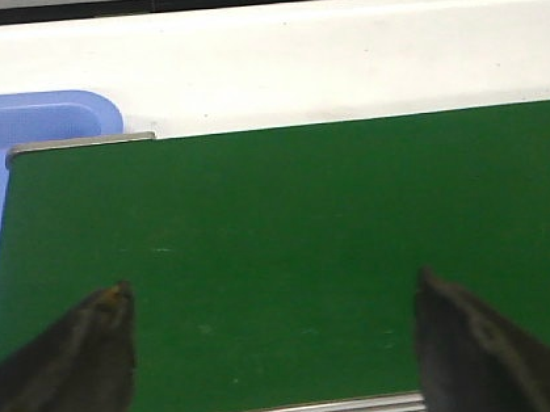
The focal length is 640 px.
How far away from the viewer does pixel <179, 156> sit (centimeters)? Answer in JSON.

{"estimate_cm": 33.9}

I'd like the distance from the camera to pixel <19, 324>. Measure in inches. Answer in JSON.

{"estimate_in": 11.4}

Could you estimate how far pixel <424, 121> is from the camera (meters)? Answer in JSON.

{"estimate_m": 0.351}

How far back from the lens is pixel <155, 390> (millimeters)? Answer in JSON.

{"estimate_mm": 272}

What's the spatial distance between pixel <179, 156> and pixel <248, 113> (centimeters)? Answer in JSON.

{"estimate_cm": 11.5}

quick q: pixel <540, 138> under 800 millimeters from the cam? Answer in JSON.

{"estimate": true}

